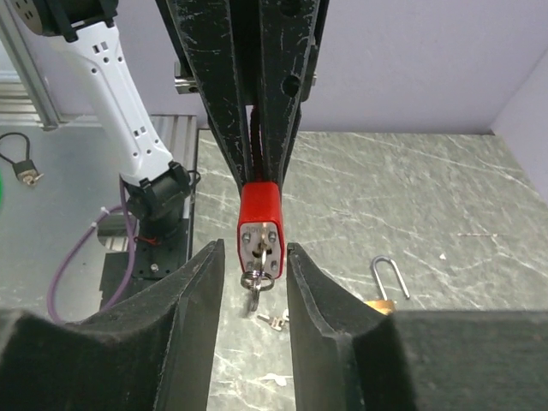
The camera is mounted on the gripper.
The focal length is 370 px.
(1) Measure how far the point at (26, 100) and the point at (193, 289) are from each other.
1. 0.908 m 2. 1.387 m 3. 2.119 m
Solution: 1
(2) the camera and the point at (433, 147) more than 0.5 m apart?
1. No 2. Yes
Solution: 2
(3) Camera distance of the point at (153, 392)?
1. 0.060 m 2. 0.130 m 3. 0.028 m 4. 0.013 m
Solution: 1
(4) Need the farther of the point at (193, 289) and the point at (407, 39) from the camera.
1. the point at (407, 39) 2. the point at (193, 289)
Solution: 1
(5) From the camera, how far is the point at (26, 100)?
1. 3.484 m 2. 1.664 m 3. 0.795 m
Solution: 3
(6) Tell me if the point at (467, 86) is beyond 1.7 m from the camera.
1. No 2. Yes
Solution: 1
